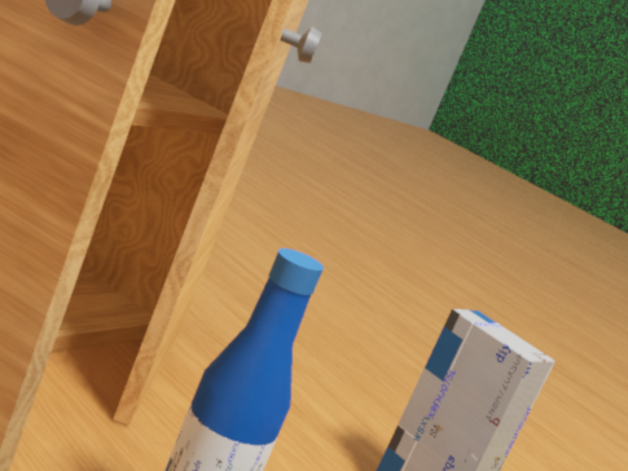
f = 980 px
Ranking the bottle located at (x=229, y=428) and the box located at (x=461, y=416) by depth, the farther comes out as the box.
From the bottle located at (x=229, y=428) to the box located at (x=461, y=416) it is 0.274 meters.
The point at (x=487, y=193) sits 2.936 meters from the camera.
